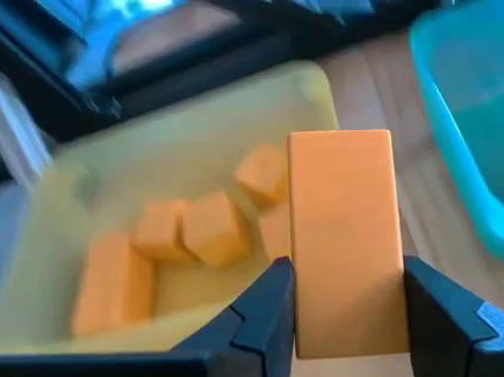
The true width of the bar at column 345, row 237 is 0.029 m.
End to end, the bar at column 345, row 237 spans about 0.061 m.
